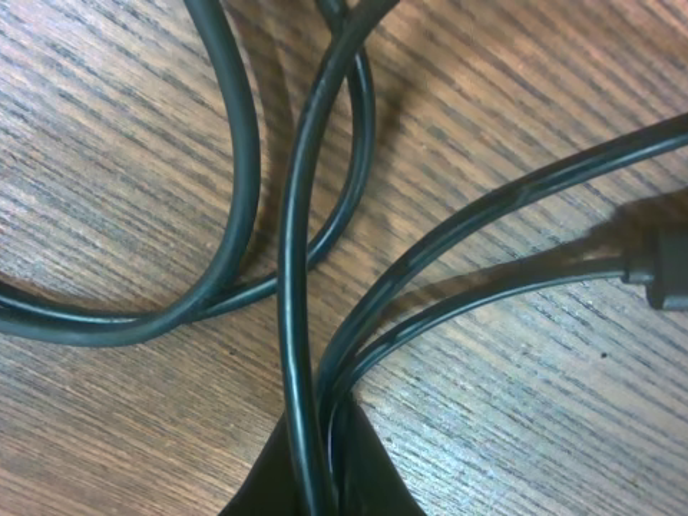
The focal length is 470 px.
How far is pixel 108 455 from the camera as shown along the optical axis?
0.327 feet

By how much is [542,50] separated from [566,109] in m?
0.010

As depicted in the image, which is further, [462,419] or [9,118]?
[462,419]

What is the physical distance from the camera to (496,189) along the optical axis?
79 millimetres

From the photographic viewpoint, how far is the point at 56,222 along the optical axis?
0.079 m

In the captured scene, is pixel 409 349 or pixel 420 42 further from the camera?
pixel 409 349

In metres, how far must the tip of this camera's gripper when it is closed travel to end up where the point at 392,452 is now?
0.017

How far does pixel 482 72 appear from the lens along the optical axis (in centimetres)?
7.2

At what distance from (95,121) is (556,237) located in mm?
80

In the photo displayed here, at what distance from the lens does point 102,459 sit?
0.328ft

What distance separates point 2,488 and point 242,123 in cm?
10.2

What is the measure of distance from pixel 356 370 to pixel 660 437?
6.8 centimetres

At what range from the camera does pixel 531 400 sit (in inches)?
3.81

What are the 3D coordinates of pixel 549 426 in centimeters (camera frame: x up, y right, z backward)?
(-3.6, 4.3, -9.9)

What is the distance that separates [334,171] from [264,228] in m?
0.016

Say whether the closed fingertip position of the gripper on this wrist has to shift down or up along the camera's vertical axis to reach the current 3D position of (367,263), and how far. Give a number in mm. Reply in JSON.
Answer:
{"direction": "up", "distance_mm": 34}

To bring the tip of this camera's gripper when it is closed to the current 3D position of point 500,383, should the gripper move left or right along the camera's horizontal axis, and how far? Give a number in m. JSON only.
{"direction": "right", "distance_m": 0.035}

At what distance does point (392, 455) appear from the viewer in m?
0.101

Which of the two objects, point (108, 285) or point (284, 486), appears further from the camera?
point (108, 285)

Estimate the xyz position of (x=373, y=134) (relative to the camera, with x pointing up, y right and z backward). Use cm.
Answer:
(2.0, 0.5, -7.3)

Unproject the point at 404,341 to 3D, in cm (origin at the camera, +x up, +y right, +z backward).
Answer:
(-1.6, 1.1, -8.9)

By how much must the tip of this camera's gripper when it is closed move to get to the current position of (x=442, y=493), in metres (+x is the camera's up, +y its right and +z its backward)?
(-0.019, 0.026, -0.011)

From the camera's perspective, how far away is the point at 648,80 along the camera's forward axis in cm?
7.4

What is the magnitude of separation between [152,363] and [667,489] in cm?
11.7

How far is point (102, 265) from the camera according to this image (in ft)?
0.271
